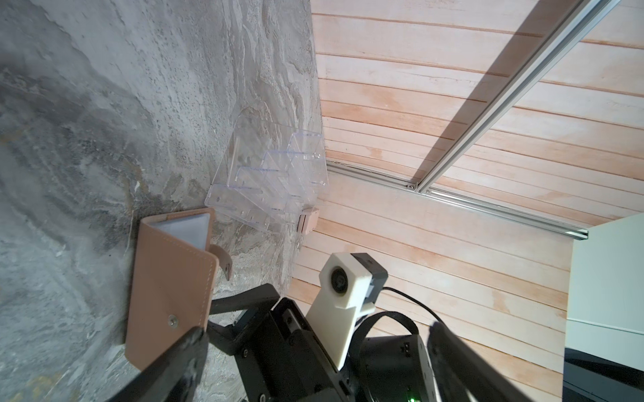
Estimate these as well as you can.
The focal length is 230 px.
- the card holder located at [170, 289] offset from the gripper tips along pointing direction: 0.054 metres
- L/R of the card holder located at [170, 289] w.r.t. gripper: Left
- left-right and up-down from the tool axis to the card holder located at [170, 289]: Left by 0.103 metres, then down by 0.033 metres
